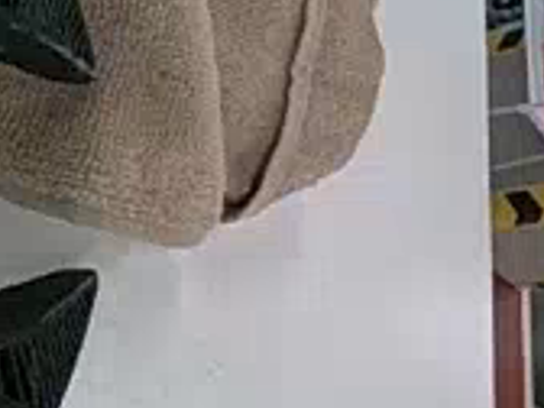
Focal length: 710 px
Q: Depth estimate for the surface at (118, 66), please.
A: Roughly 22.4 cm.
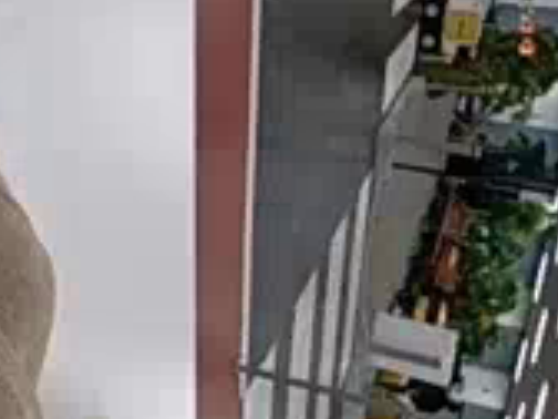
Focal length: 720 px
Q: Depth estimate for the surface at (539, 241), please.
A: Roughly 1406.7 cm.
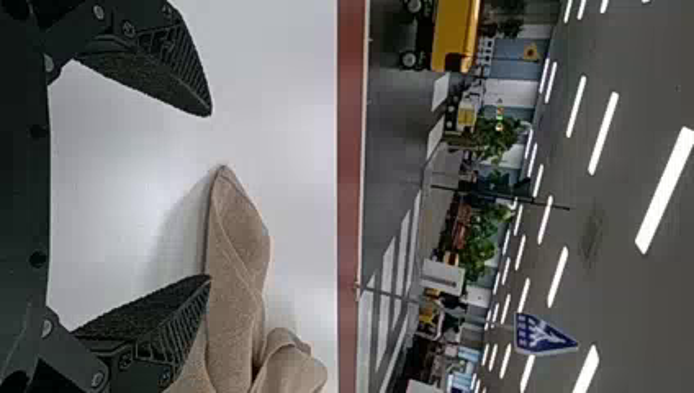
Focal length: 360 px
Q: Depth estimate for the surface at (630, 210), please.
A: Roughly 402.0 cm.
